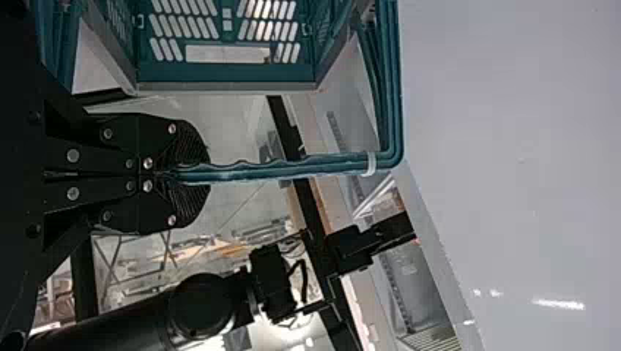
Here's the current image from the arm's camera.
- What's the z-distance of the point at (x=476, y=87) from the camera? No need to be exact. Answer in a sentence.
- The camera's distance to the point at (x=476, y=87) comes out to 12 in.
- Is it the case that the point at (x=262, y=239) lies farther from the camera than the point at (x=560, y=319)? True or false?
- true
- The point at (x=548, y=130) is how far from the camera? No need to be exact. Answer in a sentence.
- The point at (x=548, y=130) lies at roughly 11 in from the camera.
- The point at (x=258, y=306) or the point at (x=558, y=227): which one is nearer the camera? Answer in a sentence.
- Between the point at (x=258, y=306) and the point at (x=558, y=227), the one more in the foreground is the point at (x=558, y=227).
